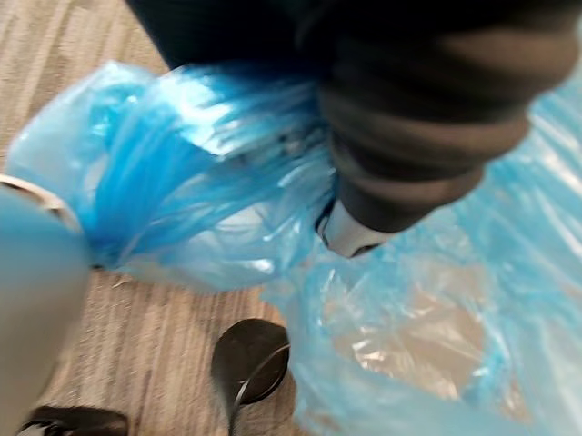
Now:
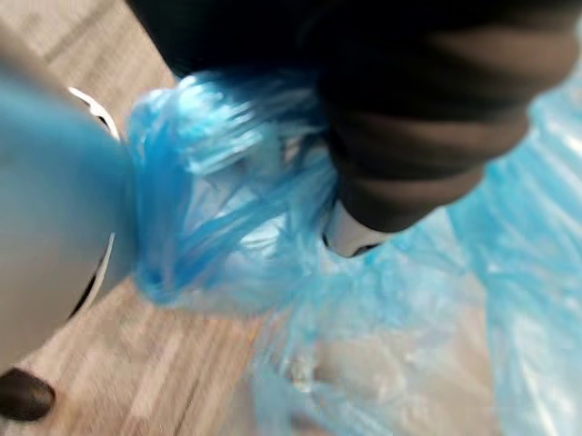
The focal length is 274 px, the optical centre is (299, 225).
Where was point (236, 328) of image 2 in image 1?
[185, 314]
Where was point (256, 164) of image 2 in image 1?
moved
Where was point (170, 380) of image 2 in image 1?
[114, 382]
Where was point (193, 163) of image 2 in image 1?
moved
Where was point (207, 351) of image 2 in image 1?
[154, 345]
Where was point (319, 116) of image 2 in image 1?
moved
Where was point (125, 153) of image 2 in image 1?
moved
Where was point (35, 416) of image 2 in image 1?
out of view
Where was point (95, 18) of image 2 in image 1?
out of view
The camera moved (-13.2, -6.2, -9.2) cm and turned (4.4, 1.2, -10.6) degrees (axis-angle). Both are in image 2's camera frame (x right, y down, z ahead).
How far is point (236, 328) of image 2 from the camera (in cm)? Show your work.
In image 1: (185, 314)
Lens distortion: small
Corrected for the turn = (185, 314) rotated by (-4.4, -1.2, 10.6) degrees = (158, 315)
Shift in x = 158 − 236 = -78 px
Pixels from centre = 158 − 299 = -141 px
Depth = (focal length × move right − pixels from centre × move ahead) ÷ shift = (274 × (-13.2) − (-141) × (-9.2)) ÷ (-78) = (-3616.8 − 1297.2) ÷ (-78) = -4914 ÷ (-78) = 63.0 cm
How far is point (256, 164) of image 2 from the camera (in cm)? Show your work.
In image 1: it moved, so can't triangulate
Depth by eye ≈ 8.3 cm
